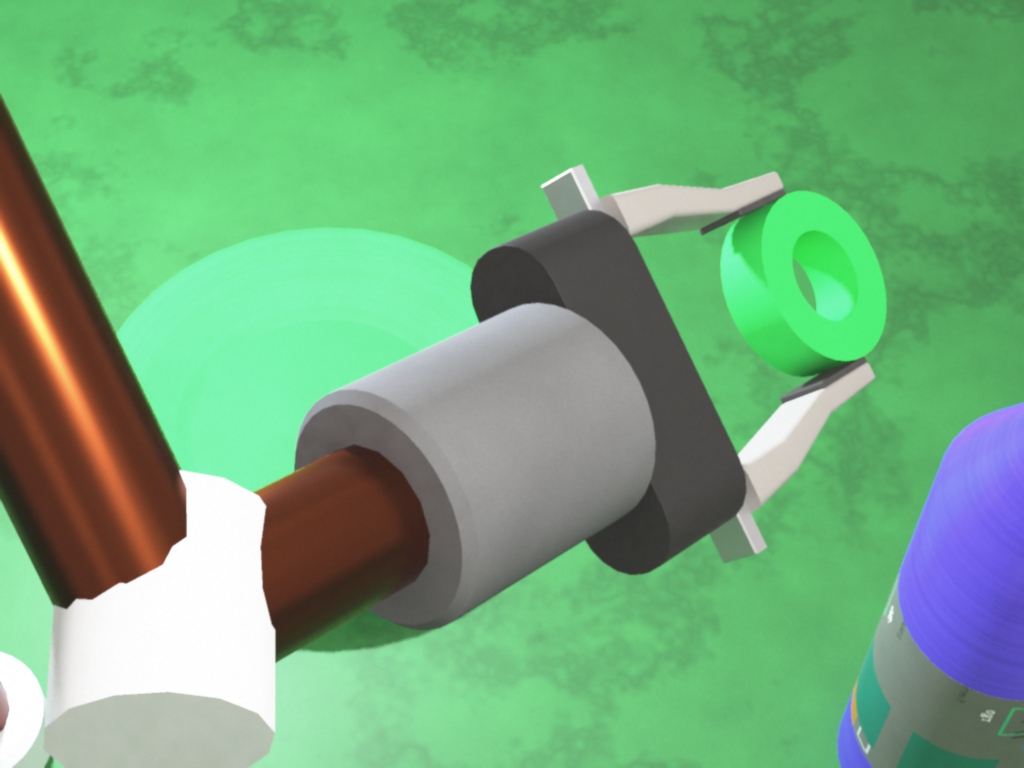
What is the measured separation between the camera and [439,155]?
42.31 inches

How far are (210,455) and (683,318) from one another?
0.890 ft

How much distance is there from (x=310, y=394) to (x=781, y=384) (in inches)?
10.05

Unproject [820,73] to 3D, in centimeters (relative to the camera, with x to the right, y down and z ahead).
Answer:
(19.1, -19.2, 111.7)

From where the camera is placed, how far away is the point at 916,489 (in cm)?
94.6

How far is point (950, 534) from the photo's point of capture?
662mm

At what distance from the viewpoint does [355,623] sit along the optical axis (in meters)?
0.897

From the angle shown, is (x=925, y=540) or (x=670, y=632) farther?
(x=670, y=632)

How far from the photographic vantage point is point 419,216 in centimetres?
104.8

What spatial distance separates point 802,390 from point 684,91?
1.790ft

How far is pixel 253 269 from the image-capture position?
1.003 metres

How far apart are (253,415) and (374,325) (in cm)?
8.6

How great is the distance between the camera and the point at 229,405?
966mm

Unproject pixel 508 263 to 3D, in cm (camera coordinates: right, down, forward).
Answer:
(-0.1, -3.5, 52.2)

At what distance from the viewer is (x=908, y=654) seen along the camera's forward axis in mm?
733

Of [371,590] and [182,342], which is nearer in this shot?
[371,590]

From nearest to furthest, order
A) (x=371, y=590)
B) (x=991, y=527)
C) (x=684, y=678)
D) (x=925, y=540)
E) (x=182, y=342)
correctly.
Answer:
1. (x=371, y=590)
2. (x=991, y=527)
3. (x=925, y=540)
4. (x=684, y=678)
5. (x=182, y=342)

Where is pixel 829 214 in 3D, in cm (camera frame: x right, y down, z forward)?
(10.8, -5.8, 61.4)

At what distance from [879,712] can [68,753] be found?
458 millimetres

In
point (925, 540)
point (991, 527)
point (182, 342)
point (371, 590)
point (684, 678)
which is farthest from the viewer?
point (182, 342)

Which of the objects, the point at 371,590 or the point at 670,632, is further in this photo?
the point at 670,632

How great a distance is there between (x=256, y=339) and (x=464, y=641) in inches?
8.48

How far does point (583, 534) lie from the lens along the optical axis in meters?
0.497
